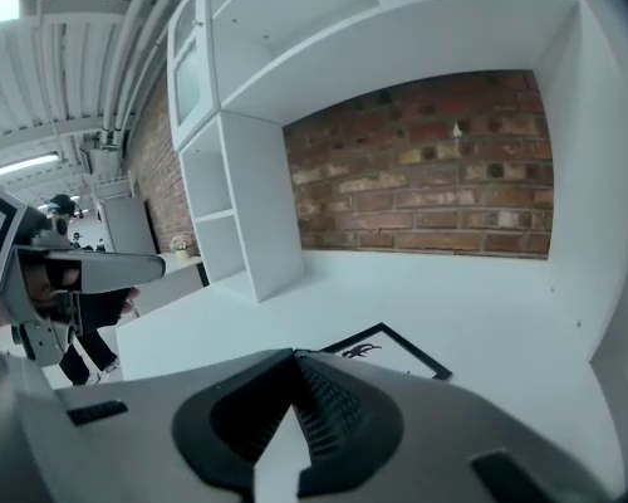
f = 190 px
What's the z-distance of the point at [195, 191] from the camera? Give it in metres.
0.561 m.
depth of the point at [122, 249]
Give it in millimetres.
1565 mm.
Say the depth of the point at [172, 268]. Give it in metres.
1.043 m.
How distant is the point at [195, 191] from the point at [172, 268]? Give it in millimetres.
780 mm.
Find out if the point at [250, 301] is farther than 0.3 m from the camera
Yes.
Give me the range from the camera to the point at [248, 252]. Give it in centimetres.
45.3 cm.
